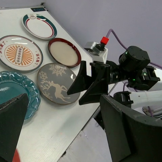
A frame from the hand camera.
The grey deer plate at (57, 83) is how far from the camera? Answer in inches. I'd say 23.6 in.
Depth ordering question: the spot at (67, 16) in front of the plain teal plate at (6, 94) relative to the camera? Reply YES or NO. NO
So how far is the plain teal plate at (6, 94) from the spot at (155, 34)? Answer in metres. approx 0.731 m
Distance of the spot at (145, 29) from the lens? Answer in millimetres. That's 701 mm.
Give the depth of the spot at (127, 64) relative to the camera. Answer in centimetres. Its depth is about 37.0 cm.
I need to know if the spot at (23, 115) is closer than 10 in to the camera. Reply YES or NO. YES
